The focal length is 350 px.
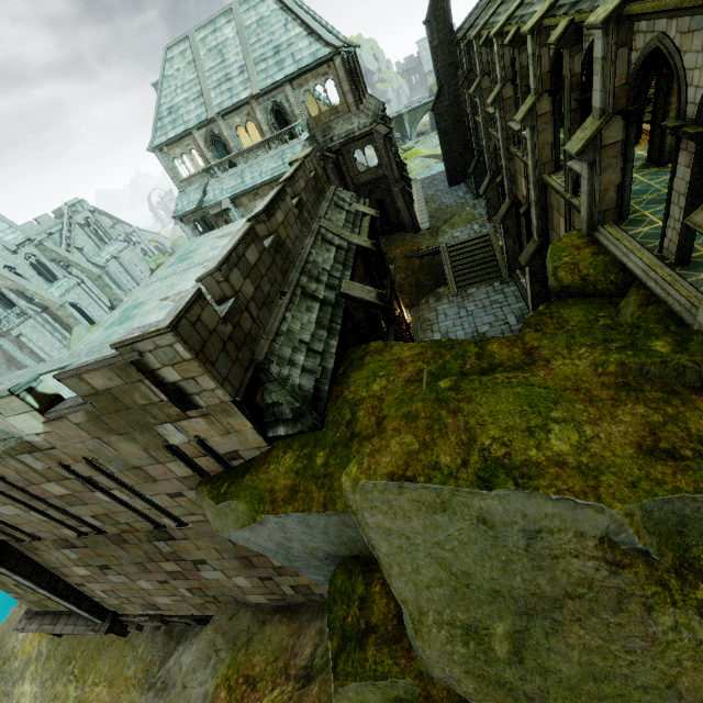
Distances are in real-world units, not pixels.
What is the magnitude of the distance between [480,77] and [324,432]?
2677 cm

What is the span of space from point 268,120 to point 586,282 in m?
29.2

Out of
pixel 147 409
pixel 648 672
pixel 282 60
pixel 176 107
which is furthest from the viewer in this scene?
pixel 176 107

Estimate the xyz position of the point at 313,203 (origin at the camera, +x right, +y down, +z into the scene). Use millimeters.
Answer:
(-1614, -6292, 14969)

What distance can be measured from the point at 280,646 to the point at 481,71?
3283 cm

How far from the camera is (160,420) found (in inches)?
310

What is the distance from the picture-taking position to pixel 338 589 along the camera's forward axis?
6.39 m

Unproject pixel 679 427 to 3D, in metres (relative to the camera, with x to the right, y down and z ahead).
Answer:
(3.66, 0.85, 3.93)

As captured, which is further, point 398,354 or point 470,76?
point 470,76

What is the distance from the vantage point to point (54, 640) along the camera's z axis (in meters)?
20.2

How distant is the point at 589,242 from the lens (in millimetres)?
11672

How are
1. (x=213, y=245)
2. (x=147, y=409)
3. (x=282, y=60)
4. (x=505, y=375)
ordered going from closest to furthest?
(x=505, y=375) < (x=147, y=409) < (x=213, y=245) < (x=282, y=60)

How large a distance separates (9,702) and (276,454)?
27.6 m

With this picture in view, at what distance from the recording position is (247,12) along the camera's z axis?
91.2 feet

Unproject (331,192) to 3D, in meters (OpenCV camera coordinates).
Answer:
(-1.01, -7.86, 17.41)

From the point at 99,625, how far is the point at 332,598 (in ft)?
60.2

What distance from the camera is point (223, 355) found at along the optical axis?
722 centimetres

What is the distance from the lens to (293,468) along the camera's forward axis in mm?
7316

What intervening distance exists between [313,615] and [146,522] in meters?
7.07

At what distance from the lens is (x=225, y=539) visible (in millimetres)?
11812

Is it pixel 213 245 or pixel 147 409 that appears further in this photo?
pixel 213 245

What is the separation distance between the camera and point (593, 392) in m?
4.55

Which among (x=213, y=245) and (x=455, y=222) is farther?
(x=455, y=222)
